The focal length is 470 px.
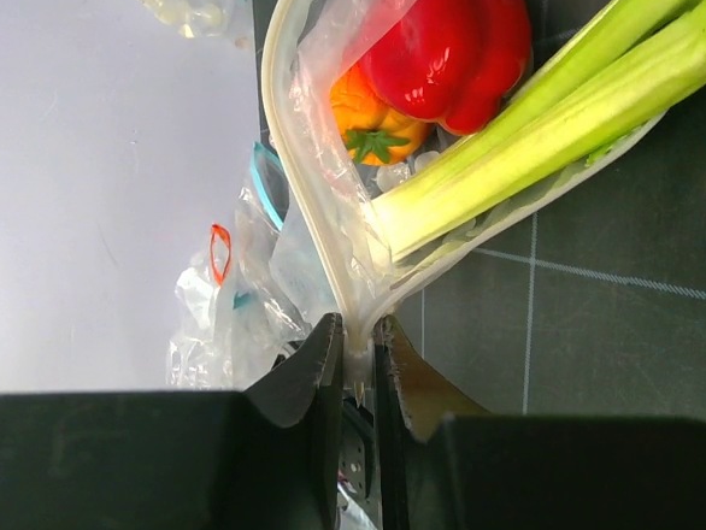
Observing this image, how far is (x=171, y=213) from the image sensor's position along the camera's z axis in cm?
72.0

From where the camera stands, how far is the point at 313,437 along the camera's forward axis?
66mm

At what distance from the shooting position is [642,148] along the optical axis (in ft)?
0.605

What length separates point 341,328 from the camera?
0.417 feet

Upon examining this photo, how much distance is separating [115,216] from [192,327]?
256 mm

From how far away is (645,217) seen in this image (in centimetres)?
18.7

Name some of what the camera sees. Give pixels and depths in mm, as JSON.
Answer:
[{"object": "red pepper", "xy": [454, 39], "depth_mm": 182}, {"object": "pale zipper", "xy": [282, 137], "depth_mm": 157}]

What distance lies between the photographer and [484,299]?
0.282m

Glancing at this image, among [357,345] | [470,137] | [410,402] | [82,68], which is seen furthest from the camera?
[82,68]

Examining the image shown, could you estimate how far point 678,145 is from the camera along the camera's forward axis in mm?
172

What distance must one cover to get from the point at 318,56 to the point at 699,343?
0.577 feet

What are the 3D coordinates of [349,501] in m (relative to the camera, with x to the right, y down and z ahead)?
(-0.003, 0.263, 0.520)

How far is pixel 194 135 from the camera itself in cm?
71.4

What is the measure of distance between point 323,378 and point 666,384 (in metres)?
0.165

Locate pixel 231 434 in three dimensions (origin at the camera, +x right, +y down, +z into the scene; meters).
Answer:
(-0.010, 0.014, 0.038)

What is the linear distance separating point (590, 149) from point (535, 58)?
0.077 metres

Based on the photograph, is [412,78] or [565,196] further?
[565,196]

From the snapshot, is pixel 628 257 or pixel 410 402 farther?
pixel 628 257
